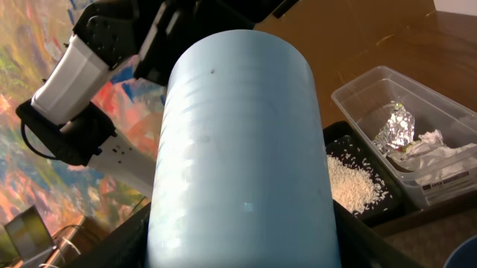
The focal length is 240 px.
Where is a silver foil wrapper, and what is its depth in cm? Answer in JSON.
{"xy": [395, 137], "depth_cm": 47.5}
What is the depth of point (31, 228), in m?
1.33
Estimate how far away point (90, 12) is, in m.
0.24
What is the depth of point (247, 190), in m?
0.07
